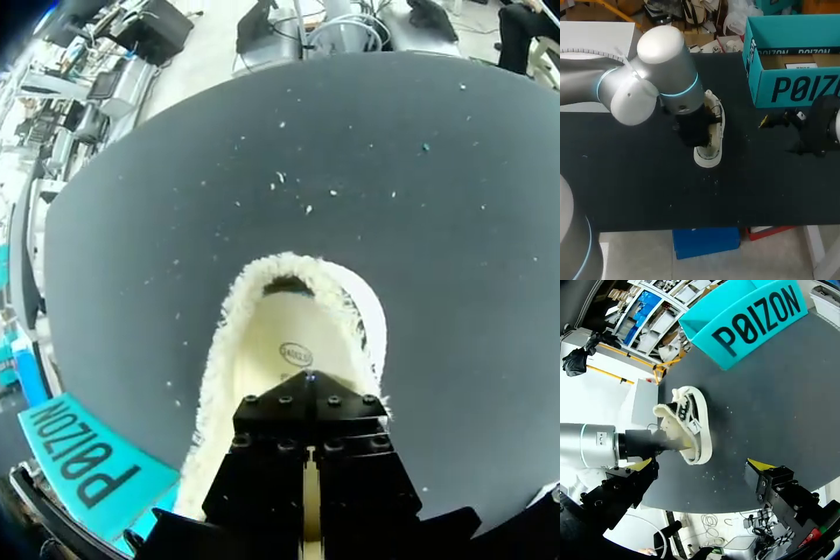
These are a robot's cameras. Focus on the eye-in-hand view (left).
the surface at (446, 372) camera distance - 4.3 in.
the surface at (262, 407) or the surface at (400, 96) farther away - The surface at (400, 96).
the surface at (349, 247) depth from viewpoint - 5.0 in.
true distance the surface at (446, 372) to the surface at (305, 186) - 5.3 in.
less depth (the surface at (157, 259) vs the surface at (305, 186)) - The surface at (305, 186).
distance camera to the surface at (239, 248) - 5.9 in.
